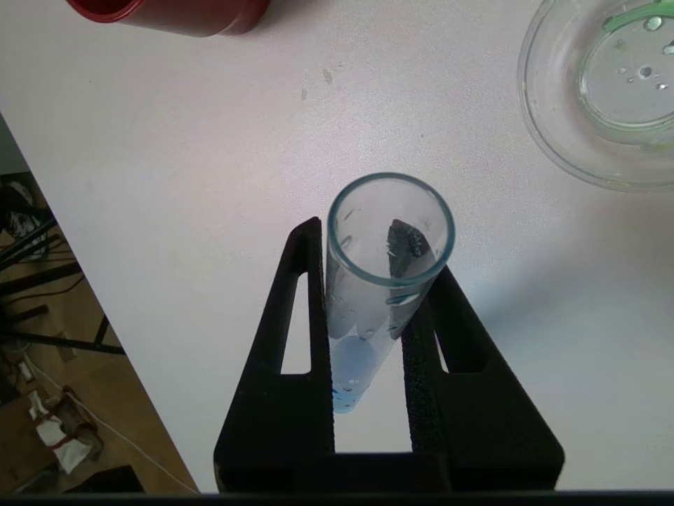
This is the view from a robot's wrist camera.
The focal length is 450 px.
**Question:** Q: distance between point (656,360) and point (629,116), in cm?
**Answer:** Approximately 11.3 centimetres

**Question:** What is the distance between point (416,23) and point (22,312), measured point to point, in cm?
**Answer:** Approximately 237.0 centimetres

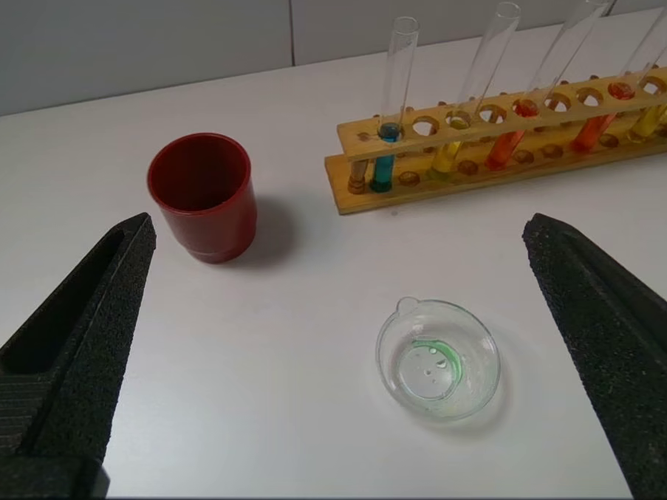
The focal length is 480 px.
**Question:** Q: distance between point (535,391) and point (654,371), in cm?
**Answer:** Approximately 32.8 centimetres

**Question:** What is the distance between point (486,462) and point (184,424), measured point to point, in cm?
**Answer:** Approximately 22.6 centimetres

